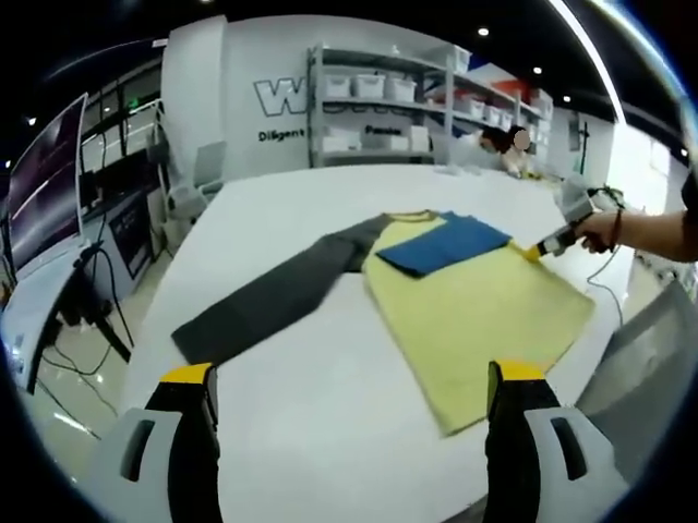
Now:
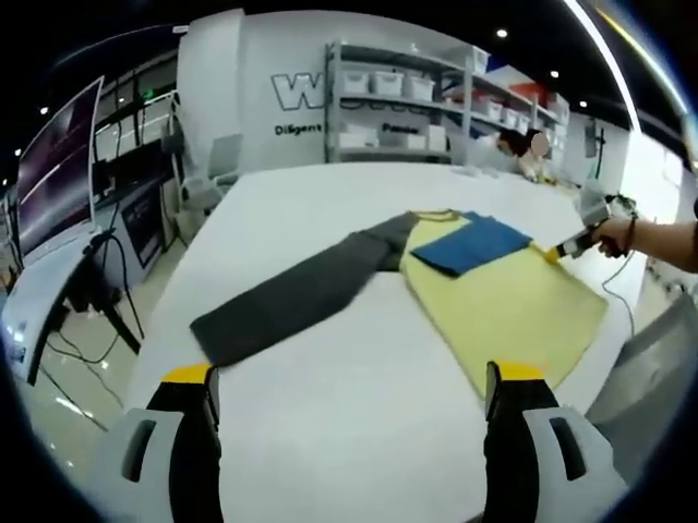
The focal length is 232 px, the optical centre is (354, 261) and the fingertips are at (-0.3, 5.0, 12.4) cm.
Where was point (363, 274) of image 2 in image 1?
[330, 276]
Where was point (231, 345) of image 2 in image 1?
[211, 351]
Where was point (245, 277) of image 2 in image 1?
[230, 282]
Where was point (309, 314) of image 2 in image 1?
[279, 318]
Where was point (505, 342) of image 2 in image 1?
[477, 341]
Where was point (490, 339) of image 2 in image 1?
[459, 338]
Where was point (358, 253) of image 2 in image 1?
[328, 256]
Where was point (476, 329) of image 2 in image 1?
[444, 329]
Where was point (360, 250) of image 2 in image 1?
[330, 252]
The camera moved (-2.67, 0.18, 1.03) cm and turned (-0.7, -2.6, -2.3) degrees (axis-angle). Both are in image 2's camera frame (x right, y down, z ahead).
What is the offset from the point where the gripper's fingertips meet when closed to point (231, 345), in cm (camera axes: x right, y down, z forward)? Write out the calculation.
In image 1: (211, 351)
Lens distortion: too large to triangulate
Estimated depth ≈ 20.9 cm
Right of the camera ≈ -12.9 cm
Down from the camera ≈ 8.9 cm
Offset = (right, down, depth) - fingertips = (-12.9, 8.9, 20.9) - (-0.3, 5.0, 12.4) = (-12.6, 3.9, 8.5) cm
Between the fingers? no
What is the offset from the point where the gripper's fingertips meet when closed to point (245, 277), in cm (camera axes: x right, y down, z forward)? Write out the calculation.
In image 1: (230, 282)
Lens distortion: too large to triangulate
Estimated depth ≈ 31.0 cm
Right of the camera ≈ -15.7 cm
Down from the camera ≈ 2.3 cm
Offset = (right, down, depth) - fingertips = (-15.7, 2.3, 31.0) - (-0.3, 5.0, 12.4) = (-15.4, -2.7, 18.6) cm
Between the fingers? no
